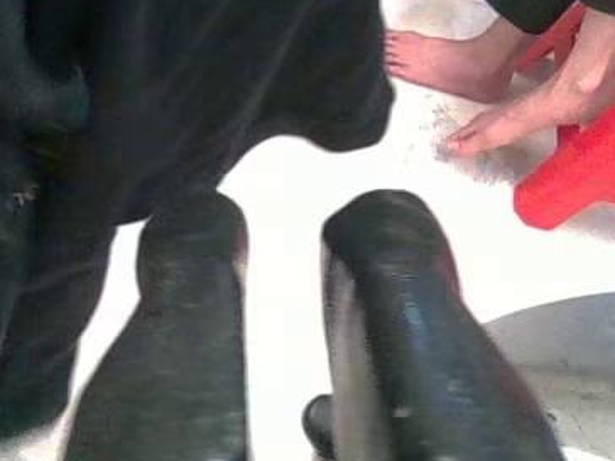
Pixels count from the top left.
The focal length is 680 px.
**How far is the surface at (504, 186) from me, looking through this camera? Answer in m.**
1.002

**Please tell me whether the surface at (598, 392) or the surface at (458, 152) is farther from the camera.**
surface at (458, 152)

**How far is the surface at (384, 174) away from the surface at (598, 392)? Answer in m.**
0.621

**What depth does the camera see the surface at (384, 174) at? Answer in m.**
0.941

**I want to know how far the surface at (604, 276) is from the camera. Answer in m.**
0.991

**I want to know how far the surface at (433, 130) is from the camera. Answer in m.**
0.999

**What is the distance between the surface at (458, 152) and the surface at (504, 186), measured point to point? Answer in m.**
0.083

